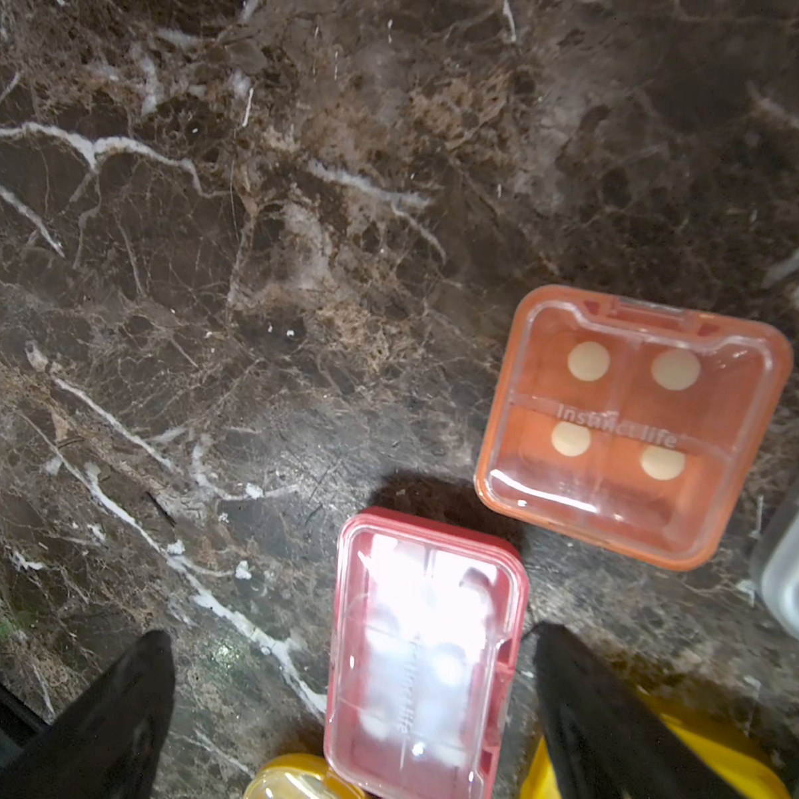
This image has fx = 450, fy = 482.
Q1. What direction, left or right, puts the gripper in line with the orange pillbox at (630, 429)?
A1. The orange pillbox at (630, 429)? right.

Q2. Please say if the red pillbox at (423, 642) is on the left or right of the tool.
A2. For the red pillbox at (423, 642), it's right.

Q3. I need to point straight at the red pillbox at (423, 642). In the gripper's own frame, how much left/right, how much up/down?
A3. Shift 1.0in right and 2.5in down.

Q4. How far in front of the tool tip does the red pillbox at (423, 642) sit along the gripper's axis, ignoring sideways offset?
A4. 1.9in.

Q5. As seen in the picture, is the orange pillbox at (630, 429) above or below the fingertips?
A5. In the picture, the orange pillbox at (630, 429) is above the fingertips.

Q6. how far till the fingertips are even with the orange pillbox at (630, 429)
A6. About 2.1in along the axis.

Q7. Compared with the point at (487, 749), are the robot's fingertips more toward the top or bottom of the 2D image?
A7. The robot's fingertips are closer to the top edge than the point at (487, 749).

